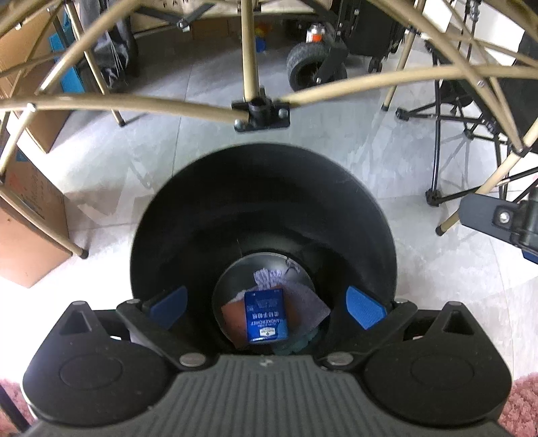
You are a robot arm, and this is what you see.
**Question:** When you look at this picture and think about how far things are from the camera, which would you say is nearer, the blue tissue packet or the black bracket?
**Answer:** In this photo, of the blue tissue packet and the black bracket, the one closer to the camera is the black bracket.

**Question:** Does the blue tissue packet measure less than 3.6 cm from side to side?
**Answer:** no

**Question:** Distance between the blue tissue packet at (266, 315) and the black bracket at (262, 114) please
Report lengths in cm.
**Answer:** Measured in 3D, the distance from the blue tissue packet to the black bracket is 25.1 cm.

